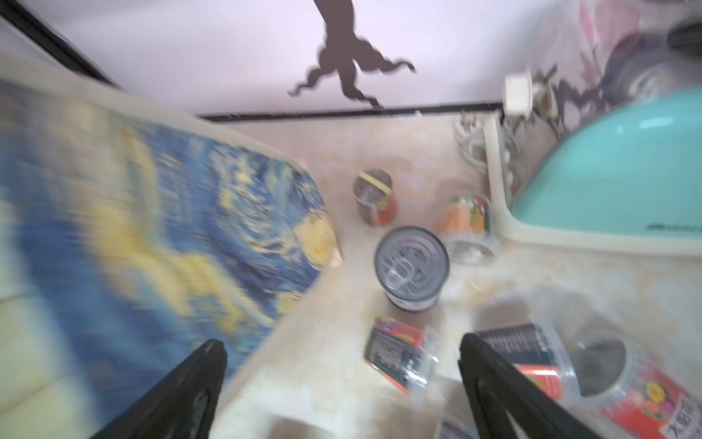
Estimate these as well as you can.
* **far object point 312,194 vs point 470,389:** Point 312,194.
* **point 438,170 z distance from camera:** 38.4 cm.
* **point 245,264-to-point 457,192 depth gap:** 18.3 cm.
